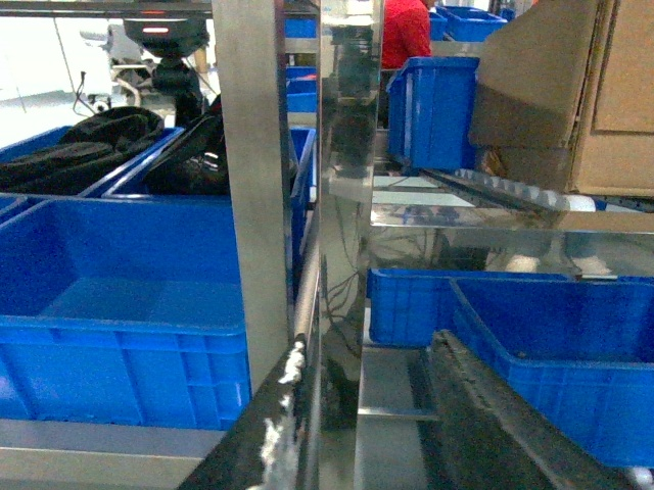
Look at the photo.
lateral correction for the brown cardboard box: right
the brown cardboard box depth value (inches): 15
